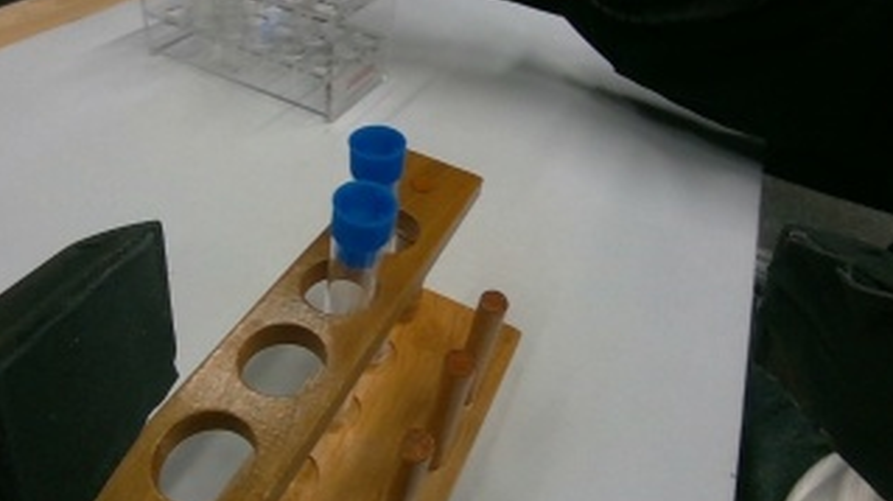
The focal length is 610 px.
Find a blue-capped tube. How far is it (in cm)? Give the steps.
Position in the image: (362, 200)
Opposite edges: (332, 245), (386, 249)
Size in pixels = sqrt((386 - 332)**2 + (249 - 245)**2) = 54 px
Physical size ~ 1.3 cm
Distance from the camera = focal length * physical size / size in pixels = 610 * 1.3 / 54 = 14.7 cm
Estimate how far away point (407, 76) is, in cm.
45.3
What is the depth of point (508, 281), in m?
0.308
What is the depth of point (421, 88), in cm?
44.4
